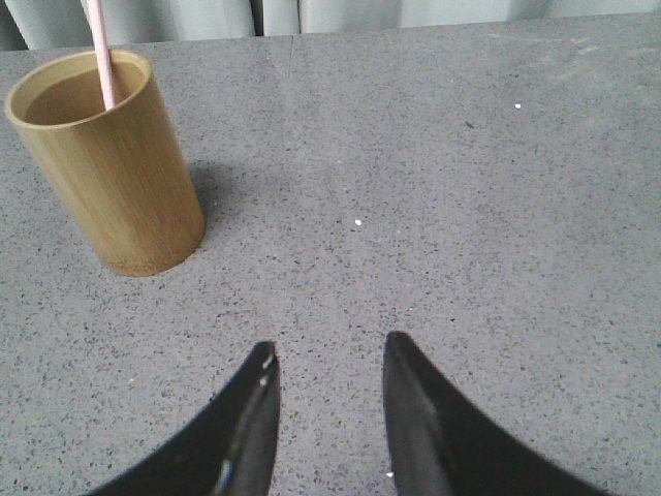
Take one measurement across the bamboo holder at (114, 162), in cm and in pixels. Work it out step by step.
Real size ≈ 7.6 cm
Opposite edges: (60, 195), (171, 125)
Size in pixels = √((171 - 60)² + (195 - 125)²) = 131 px
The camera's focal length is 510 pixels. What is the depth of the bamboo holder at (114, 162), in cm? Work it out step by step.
Distance = focal length · real size / size in pixels = 510 · 7.6 / 131 = 29.6 cm
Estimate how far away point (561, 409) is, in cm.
27.9
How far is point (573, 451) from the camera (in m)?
0.264
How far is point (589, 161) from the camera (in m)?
0.411
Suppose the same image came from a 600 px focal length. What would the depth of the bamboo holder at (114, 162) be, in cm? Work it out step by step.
Distance = focal length · real size / size in pixels = 600 · 7.6 / 131 = 34.8 cm
